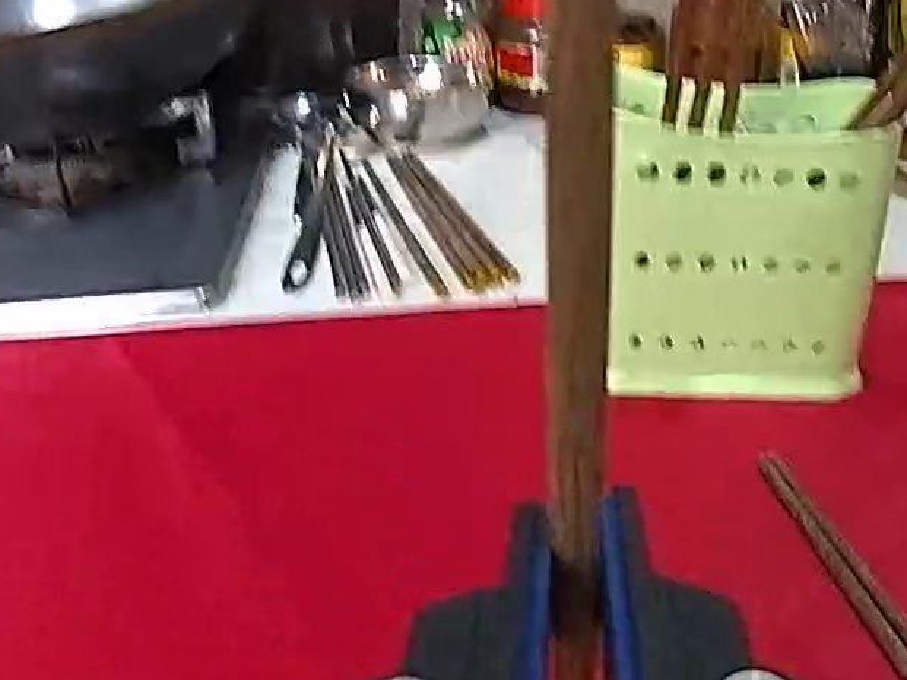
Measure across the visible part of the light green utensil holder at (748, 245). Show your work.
Physical size ≈ 15.2 cm
Edge pixels: (748, 396), (758, 86)
Size in the image = √((758 - 748)² + (396 - 86)²) = 310 px
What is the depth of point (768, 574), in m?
0.31
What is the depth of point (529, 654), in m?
0.09
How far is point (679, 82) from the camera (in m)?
0.33
